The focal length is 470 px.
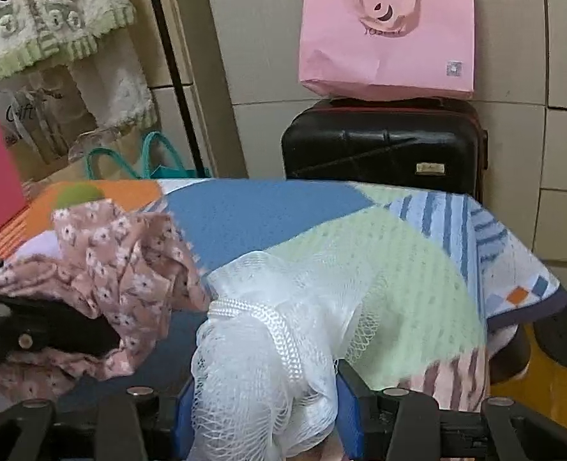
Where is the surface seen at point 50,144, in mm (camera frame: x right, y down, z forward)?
(-773, -299, 1440)

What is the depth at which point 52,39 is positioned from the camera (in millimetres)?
929

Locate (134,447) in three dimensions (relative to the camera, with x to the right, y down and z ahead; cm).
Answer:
(-2.5, 3.6, 7.2)

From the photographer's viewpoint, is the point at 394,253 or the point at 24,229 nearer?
the point at 394,253

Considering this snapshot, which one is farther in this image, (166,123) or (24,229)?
(166,123)

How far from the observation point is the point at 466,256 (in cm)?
25.6

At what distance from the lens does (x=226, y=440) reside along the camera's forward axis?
0.381 feet

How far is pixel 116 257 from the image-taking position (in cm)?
15.9

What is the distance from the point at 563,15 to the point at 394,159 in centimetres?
45.5

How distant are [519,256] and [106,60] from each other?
1128mm

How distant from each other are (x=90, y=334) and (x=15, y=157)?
141.6cm

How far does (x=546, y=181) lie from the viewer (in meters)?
0.91

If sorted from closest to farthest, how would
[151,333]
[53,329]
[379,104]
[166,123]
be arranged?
[53,329], [151,333], [379,104], [166,123]

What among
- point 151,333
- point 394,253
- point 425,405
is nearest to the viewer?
point 425,405

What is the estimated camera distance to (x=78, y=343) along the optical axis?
146 mm

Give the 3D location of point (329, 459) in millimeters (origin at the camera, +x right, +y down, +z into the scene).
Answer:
(17, 81, 155)

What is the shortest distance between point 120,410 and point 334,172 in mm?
763

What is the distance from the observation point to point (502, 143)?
2.954ft

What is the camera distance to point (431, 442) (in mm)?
76

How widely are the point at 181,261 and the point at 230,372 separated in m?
0.06

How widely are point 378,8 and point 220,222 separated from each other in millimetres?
616

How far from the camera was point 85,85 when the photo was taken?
1.16 meters

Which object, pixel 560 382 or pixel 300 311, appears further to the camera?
pixel 560 382
